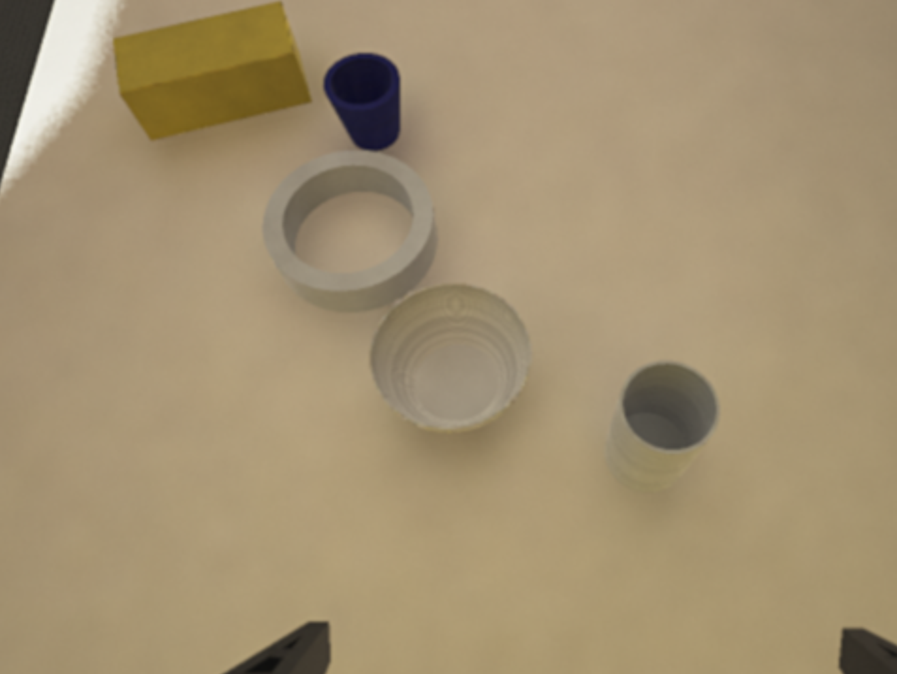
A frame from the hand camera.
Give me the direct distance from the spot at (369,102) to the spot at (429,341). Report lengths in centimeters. 17.9 centimeters
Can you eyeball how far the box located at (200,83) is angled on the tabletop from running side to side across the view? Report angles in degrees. 15°
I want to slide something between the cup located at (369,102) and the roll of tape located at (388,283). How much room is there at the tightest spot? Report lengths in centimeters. 1.7 centimeters
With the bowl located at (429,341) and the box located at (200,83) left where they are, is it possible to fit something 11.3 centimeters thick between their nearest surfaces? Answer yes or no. Yes
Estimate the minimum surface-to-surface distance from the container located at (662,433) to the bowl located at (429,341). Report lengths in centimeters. 4.6 centimeters
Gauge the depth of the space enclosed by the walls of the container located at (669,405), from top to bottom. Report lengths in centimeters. 6.0 centimeters
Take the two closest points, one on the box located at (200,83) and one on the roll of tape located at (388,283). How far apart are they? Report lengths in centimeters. 6.9 centimeters
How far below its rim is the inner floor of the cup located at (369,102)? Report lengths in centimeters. 3.7 centimeters
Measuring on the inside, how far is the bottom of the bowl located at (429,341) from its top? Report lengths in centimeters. 3.6 centimeters
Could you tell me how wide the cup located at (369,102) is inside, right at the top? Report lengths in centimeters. 3.7 centimeters
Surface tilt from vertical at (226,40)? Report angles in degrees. 90°
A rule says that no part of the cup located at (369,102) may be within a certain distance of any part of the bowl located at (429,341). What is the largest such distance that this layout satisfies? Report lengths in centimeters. 12.7 centimeters
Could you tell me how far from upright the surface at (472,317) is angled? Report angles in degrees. 28°
